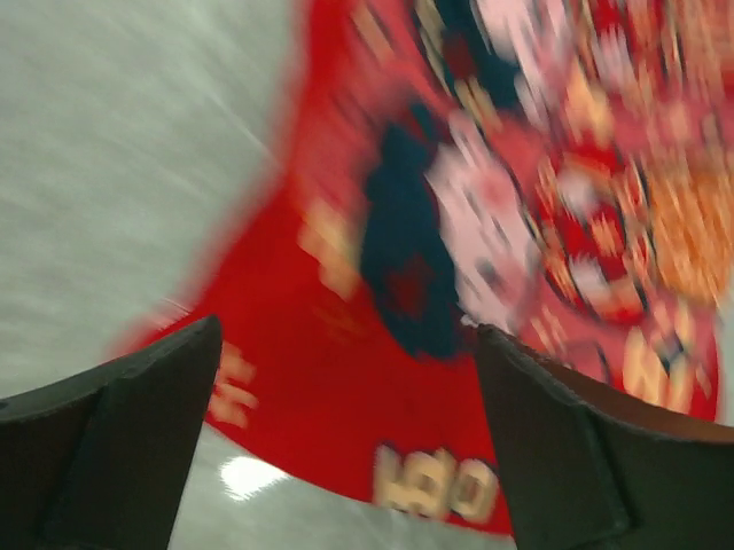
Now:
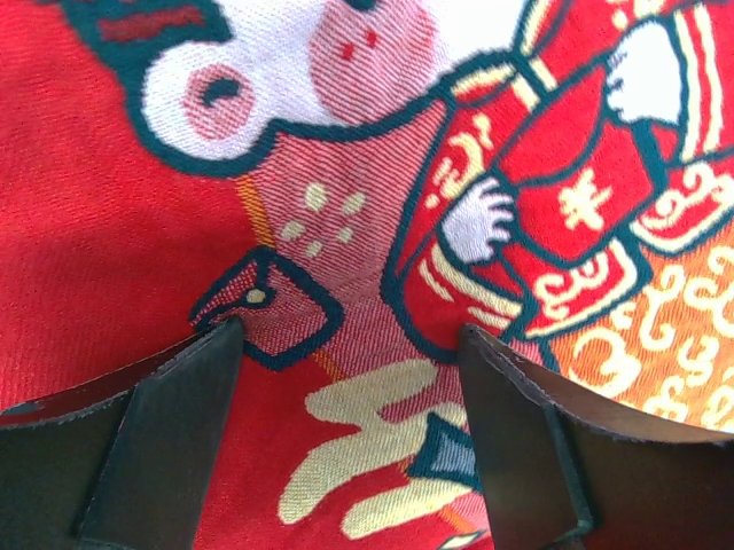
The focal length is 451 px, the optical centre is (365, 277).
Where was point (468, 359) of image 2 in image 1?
on the gripper
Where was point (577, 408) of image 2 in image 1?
on the gripper
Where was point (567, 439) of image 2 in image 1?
on the gripper
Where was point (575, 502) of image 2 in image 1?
on the gripper
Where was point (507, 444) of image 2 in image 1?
on the gripper
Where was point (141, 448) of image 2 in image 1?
on the gripper
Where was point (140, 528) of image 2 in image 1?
on the gripper
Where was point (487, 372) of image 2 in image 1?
on the gripper
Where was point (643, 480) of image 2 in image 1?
on the gripper
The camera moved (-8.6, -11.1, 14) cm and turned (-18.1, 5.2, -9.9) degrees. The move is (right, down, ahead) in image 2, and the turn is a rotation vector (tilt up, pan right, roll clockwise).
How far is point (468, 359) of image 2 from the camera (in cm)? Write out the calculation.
In image 1: it moves with the camera, so can't triangulate
Depth ≈ 13.2 cm
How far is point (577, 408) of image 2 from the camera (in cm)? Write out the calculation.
In image 1: it moves with the camera, so can't triangulate
Depth ≈ 7.9 cm
